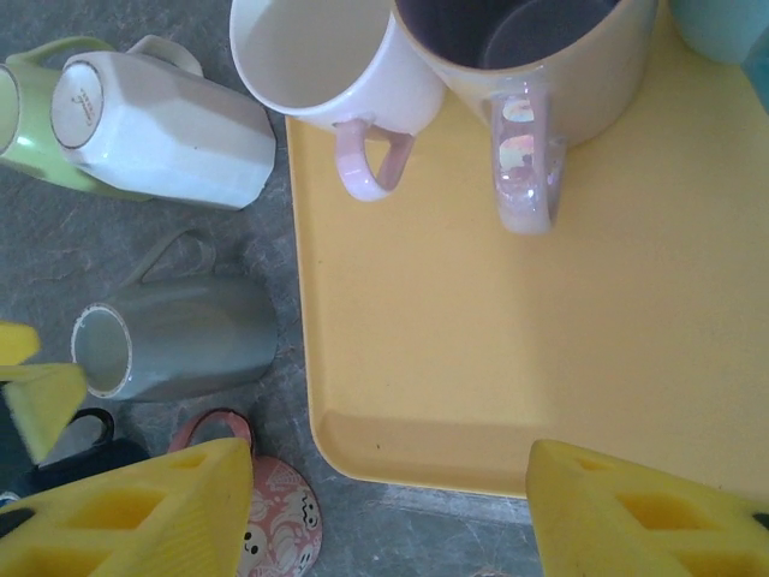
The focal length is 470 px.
- If the grey mug at pixel <194, 335> and the pink handle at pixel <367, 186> swapped places, would the grey mug at pixel <194, 335> end up farther right in the picture?
- yes
- If the aim is to nudge the green mug at pixel <30, 150> so it ends up nearer the grey mug at pixel <194, 335>, should the gripper contact the green mug at pixel <30, 150> on its left or right side from the camera's perspective?
- left
- Where would you grab the green mug at pixel <30, 150>, its left or right side, to pull it out toward the nearest side edge of the image?
- left
